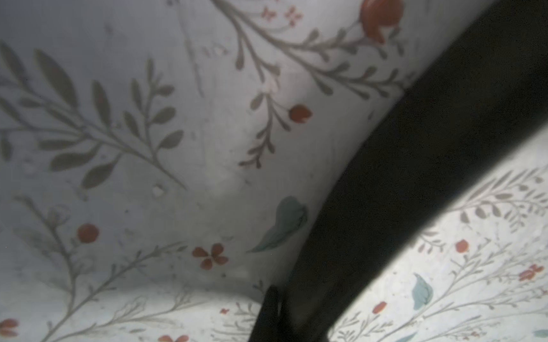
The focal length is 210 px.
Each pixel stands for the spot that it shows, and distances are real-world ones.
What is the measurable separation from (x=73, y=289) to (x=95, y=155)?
0.175ft

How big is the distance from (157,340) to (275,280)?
0.061m

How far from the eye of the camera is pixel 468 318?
0.125 meters

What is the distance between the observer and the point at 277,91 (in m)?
0.058

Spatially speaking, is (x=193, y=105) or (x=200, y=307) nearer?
(x=193, y=105)

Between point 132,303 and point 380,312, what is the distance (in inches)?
4.62

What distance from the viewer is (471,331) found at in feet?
0.437

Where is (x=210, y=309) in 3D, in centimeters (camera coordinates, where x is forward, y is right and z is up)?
(9.3, -2.7, -5.6)

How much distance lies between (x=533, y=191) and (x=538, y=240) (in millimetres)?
37

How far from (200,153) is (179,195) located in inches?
0.61

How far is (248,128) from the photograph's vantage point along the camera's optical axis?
0.202ft

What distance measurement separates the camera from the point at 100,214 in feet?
0.224

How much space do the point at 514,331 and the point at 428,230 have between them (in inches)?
5.79

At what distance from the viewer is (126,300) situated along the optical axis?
0.085 metres

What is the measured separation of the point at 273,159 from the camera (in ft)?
0.218

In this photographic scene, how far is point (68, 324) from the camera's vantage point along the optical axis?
0.287 ft

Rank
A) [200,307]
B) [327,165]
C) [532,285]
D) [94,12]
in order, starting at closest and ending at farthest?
1. [94,12]
2. [327,165]
3. [200,307]
4. [532,285]

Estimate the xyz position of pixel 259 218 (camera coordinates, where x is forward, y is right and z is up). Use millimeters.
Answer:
(75, -5, -16)

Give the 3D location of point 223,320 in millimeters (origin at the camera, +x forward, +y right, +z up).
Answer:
(97, -23, -64)

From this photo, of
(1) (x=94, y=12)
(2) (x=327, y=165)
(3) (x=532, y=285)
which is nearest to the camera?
(1) (x=94, y=12)

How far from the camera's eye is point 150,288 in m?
0.084

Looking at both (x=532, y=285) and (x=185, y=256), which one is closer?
(x=185, y=256)

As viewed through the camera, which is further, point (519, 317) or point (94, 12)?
point (519, 317)
